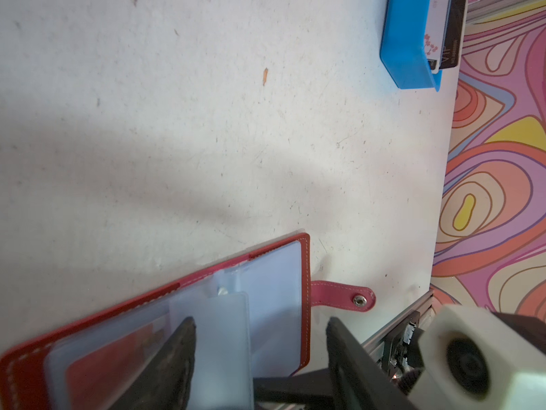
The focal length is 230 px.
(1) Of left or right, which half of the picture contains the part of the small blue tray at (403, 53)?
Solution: right
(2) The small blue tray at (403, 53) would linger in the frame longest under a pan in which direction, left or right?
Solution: right
